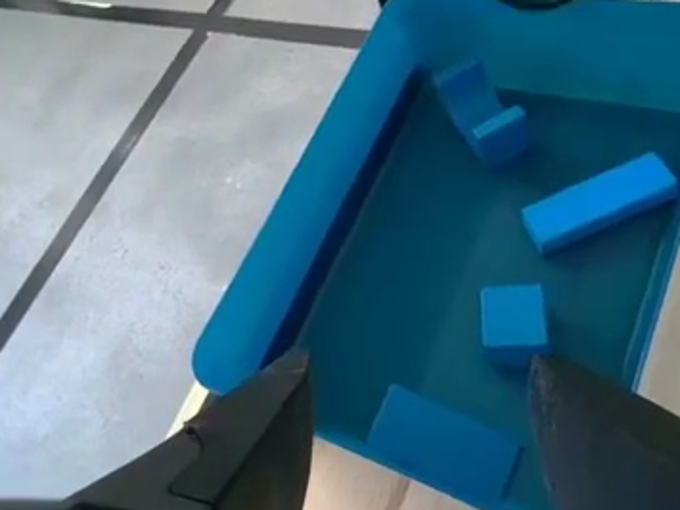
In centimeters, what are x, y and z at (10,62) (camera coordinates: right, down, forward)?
(-116.7, -68.2, 228.6)

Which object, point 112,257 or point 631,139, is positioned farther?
point 112,257

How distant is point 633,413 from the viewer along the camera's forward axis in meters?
0.08

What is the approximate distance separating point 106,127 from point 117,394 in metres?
0.88

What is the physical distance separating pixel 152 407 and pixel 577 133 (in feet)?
3.96

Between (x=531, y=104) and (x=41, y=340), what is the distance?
59.18 inches

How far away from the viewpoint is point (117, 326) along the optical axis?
4.934 ft

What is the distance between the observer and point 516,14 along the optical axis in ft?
1.11

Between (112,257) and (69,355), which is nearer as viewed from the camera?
(69,355)

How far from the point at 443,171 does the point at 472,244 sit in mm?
54

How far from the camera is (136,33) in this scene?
2108 mm

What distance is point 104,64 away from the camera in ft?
6.83

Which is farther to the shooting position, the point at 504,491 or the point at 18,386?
the point at 18,386

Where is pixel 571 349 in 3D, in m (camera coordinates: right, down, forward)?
(0.113, 0.046, 0.293)

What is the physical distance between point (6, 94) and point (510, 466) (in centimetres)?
235.8

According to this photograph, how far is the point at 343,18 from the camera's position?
70.33 inches

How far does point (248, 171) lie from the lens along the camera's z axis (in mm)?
1604

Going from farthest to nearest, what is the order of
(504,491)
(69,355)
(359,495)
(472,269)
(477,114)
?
1. (69,355)
2. (477,114)
3. (472,269)
4. (359,495)
5. (504,491)

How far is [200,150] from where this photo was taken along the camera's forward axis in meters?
1.71

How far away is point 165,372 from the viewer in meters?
1.39

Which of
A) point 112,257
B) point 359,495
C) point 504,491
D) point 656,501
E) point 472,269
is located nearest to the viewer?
point 656,501

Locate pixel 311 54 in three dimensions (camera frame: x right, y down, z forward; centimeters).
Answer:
(-7.6, -55.5, 174.7)

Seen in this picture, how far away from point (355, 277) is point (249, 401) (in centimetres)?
27.3
